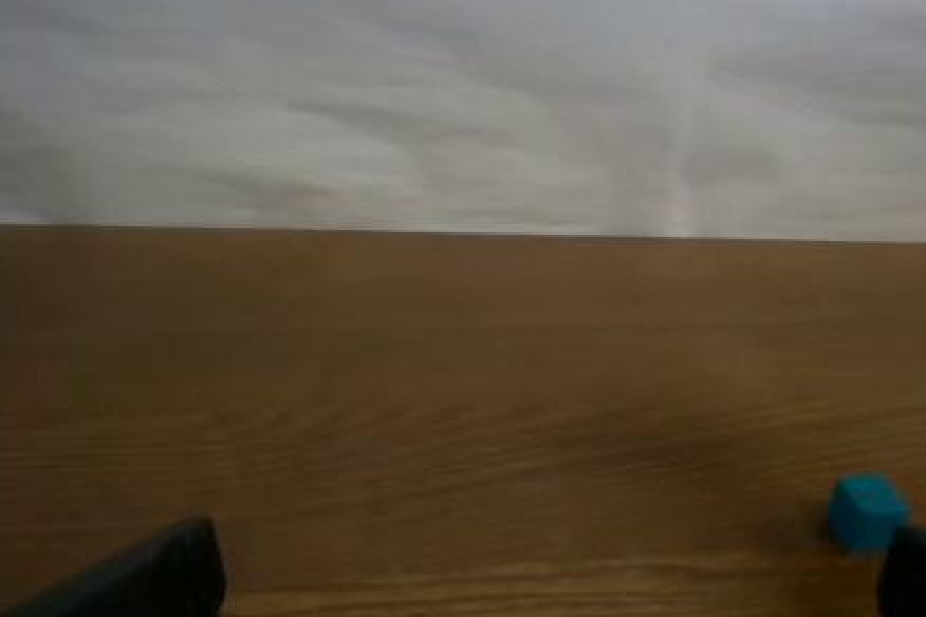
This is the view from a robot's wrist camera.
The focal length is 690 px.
Q: From the fingertips, how far forward (along the gripper axis) is the blue cube?
A: Counting only the direction the gripper points, the blue cube is ahead of the jaw tips by 192 millimeters.
Q: What side-to-side motion aligns the claw with the blue cube?
A: The off-center distance of the blue cube from the gripper centerline is 146 millimeters right.
